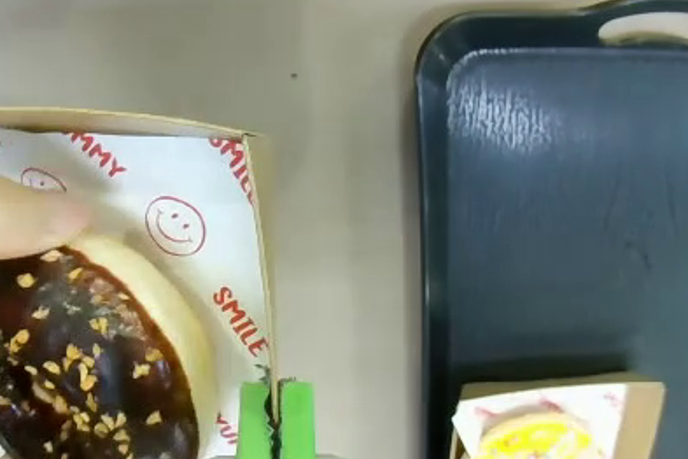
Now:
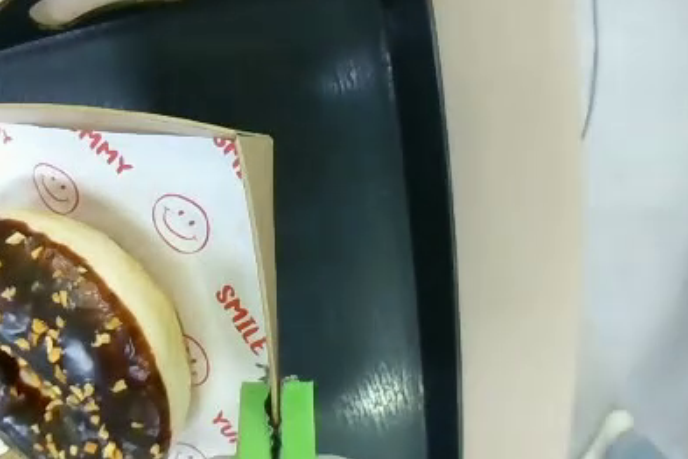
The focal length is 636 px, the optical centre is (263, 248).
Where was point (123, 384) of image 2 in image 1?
moved
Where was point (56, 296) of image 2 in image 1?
moved
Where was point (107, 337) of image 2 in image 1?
moved
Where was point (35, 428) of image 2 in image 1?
moved
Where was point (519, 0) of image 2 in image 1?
out of view
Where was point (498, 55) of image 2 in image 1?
out of view
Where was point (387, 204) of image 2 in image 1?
out of view
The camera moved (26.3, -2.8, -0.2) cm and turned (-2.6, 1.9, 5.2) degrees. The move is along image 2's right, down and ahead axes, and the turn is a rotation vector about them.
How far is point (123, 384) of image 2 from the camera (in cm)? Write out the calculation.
Match in image 1: it moved, so can't triangulate
Depth ≈ 15.0 cm
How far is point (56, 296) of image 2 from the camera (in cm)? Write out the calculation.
Match in image 1: it moved, so can't triangulate
Depth ≈ 14.8 cm
